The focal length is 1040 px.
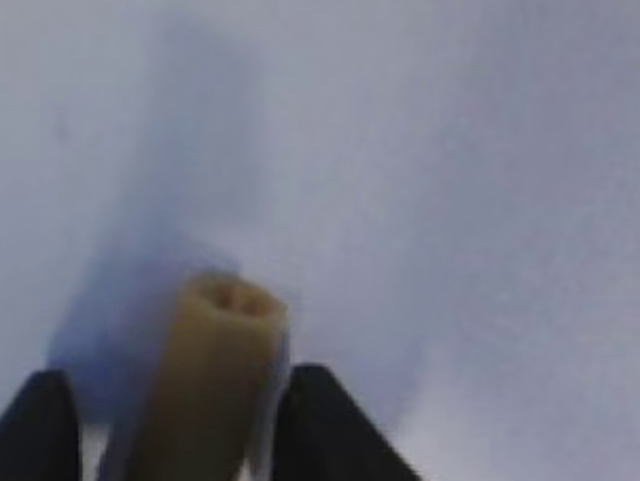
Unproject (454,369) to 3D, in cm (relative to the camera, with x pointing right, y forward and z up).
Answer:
(1.5, 12.6, -1.5)

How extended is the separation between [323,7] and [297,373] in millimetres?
40

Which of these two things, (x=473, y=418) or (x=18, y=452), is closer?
(x=18, y=452)

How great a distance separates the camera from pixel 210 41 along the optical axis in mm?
108

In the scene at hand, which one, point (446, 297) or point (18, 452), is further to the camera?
point (446, 297)

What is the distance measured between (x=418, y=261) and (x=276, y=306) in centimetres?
1.7

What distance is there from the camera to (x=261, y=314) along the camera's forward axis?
0.11 m

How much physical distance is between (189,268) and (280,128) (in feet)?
0.06

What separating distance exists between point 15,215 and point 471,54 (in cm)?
5.2

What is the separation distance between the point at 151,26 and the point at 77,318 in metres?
0.04

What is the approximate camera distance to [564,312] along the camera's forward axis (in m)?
0.12

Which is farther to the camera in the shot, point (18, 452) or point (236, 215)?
point (236, 215)

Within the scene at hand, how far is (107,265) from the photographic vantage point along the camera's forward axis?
0.12 meters

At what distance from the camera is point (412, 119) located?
4.50 inches

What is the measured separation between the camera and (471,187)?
0.12 m

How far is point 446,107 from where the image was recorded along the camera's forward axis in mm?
114

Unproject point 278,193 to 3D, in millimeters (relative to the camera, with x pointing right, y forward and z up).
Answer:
(-5, 115, 5)

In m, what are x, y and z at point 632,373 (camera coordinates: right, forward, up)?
(0.036, 0.129, -0.015)

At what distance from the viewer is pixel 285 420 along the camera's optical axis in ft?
0.36

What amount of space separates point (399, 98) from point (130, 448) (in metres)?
0.05

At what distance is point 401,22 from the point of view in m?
0.11
